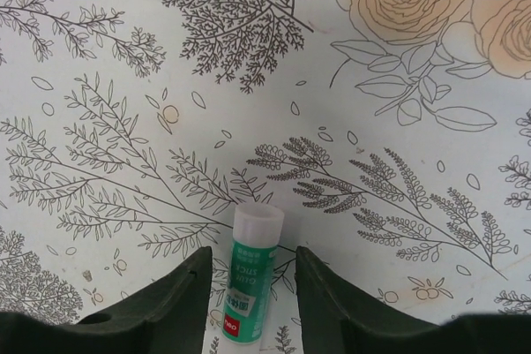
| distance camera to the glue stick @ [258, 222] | 134 millimeters |
